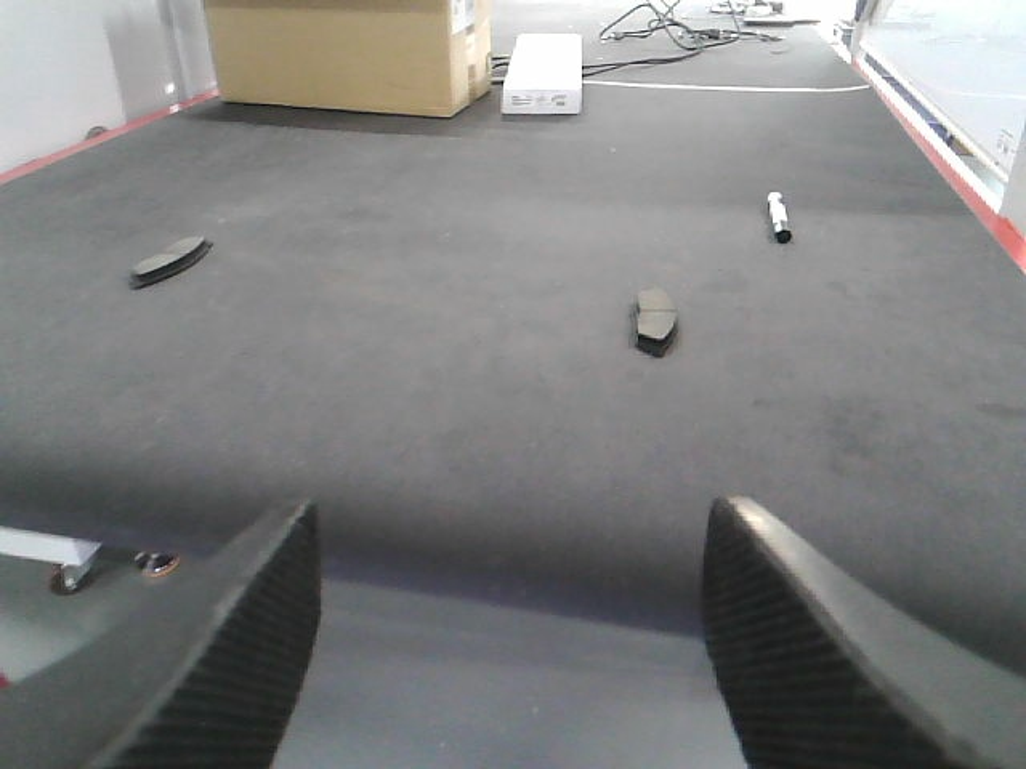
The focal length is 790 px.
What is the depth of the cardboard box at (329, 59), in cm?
143.1
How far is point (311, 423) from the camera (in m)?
0.59
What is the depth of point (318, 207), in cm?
99.6
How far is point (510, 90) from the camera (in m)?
1.40
